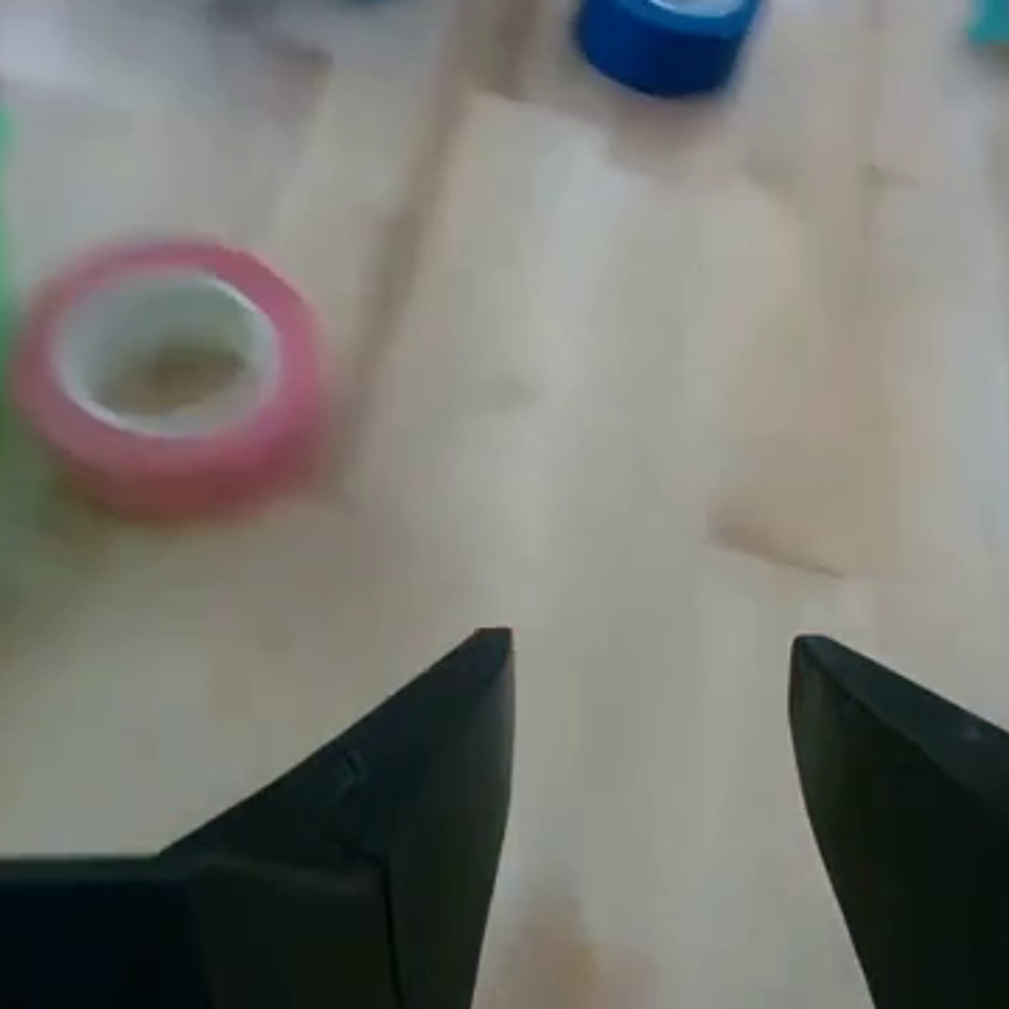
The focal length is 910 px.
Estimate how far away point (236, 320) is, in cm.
20.8
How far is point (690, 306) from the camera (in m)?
0.260
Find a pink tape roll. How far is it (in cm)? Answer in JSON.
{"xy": [155, 298], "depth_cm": 20.3}
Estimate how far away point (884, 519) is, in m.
0.237
